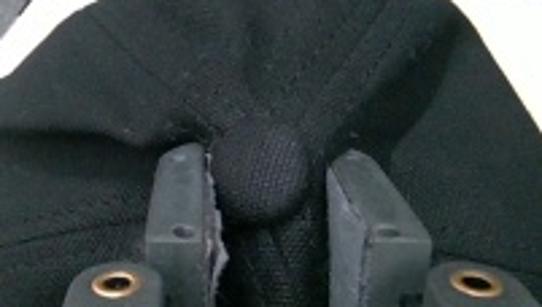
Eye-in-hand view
Prompt: Is the separation between the point at 378,74 and the camera under 0.06 m? Write 1 for yes and 0 for no.
Response: 0

Prompt: Can you tell how far the point at 284,192 is from the camera (m)?
Response: 0.10 m

Prompt: Need to know the nearer one: the point at 330,203 or the point at 448,92.
Response: The point at 330,203

Prompt: I'd like the distance from the camera to the point at 308,127. Measure in m.
Response: 0.12 m

Prompt: Let me check the distance from the point at 284,192 to the point at 378,74. Measure in m.
Response: 0.04 m

